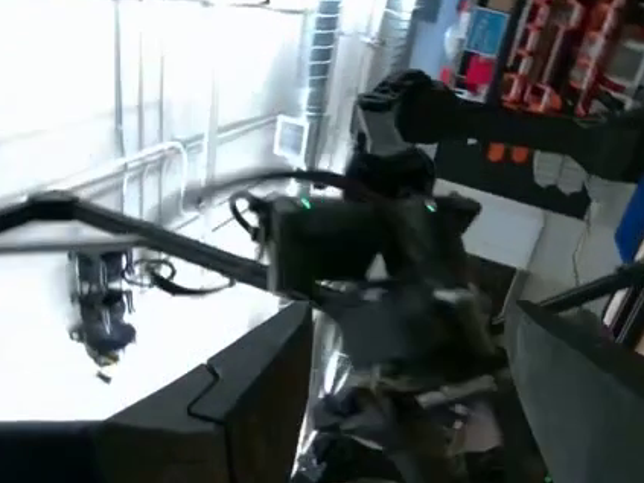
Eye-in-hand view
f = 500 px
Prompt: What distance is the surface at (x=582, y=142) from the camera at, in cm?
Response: about 59 cm

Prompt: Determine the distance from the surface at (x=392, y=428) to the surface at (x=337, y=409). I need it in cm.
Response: about 4 cm

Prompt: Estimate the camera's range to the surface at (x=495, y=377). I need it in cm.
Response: about 27 cm

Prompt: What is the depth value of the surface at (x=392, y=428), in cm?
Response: about 29 cm

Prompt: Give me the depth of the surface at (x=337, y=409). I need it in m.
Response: about 0.32 m

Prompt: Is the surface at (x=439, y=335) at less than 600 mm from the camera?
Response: yep

